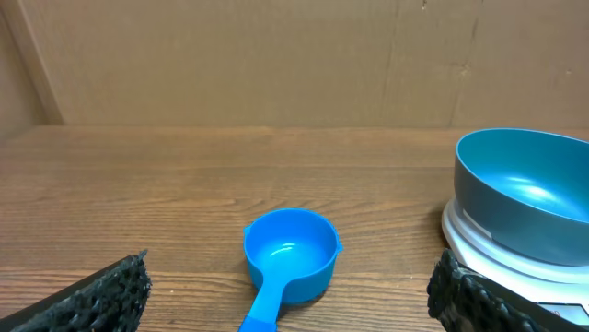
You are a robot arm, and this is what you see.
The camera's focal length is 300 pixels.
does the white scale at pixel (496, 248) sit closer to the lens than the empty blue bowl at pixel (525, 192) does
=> yes
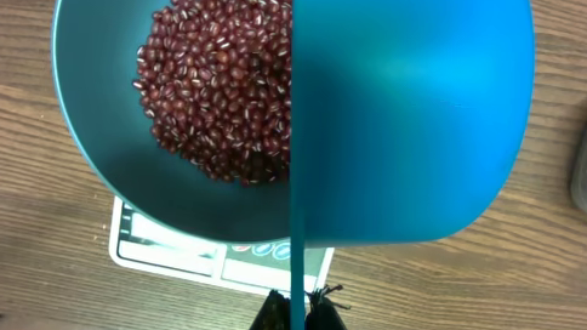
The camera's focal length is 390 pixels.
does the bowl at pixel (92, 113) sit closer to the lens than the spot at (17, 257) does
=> yes
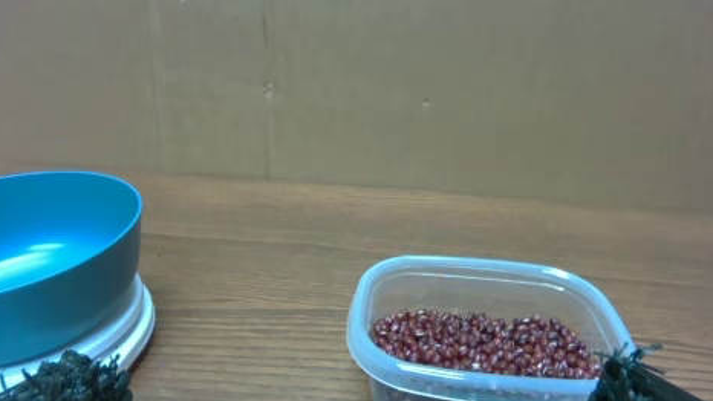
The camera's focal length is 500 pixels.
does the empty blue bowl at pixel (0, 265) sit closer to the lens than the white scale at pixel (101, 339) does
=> no
